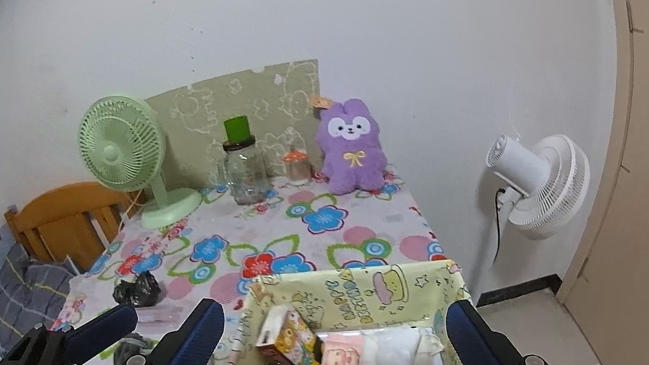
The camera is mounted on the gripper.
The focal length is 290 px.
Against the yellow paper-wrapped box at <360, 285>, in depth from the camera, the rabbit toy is farther.
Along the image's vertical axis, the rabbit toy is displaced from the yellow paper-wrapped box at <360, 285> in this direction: up.
